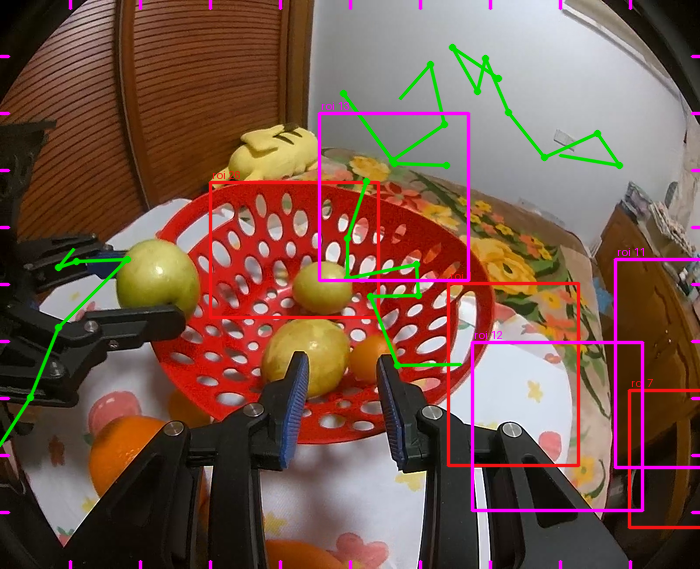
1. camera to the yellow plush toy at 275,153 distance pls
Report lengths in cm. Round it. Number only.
87
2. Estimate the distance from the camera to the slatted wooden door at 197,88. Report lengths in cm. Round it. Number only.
59
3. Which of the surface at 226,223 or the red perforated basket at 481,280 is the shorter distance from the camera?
red perforated basket at 481,280
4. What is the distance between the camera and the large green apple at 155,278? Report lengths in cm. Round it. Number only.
11
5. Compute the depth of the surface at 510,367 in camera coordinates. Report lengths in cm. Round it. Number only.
23
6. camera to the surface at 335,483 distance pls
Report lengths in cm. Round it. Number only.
16
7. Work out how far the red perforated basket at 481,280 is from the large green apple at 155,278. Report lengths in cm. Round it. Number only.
19
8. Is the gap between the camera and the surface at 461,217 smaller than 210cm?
Yes
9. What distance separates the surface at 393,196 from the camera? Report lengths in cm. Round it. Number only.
101
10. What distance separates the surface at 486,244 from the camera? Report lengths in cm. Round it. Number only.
85
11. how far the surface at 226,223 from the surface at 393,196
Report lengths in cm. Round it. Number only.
89
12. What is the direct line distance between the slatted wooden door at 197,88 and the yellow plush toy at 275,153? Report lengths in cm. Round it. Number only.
39
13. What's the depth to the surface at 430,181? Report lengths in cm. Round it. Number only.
112
